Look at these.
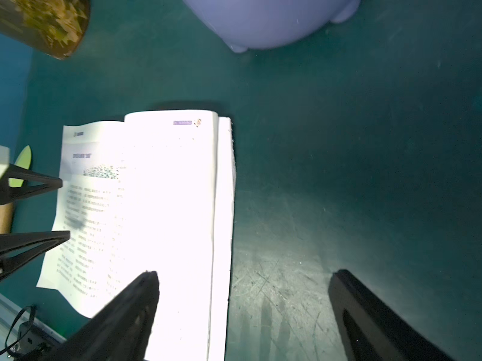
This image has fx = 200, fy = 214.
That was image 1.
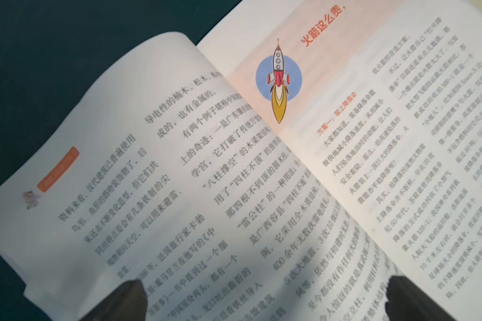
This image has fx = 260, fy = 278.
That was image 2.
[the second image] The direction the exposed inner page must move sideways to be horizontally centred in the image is left.
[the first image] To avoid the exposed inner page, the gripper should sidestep right.
